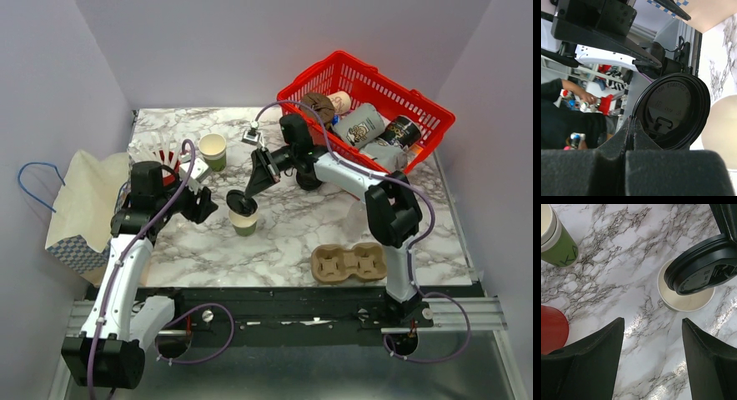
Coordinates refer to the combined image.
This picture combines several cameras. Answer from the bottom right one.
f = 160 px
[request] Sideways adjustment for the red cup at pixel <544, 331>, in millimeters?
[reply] Left by 174 mm
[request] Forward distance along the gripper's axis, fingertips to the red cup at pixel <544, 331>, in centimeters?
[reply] Approximately 4.6 cm
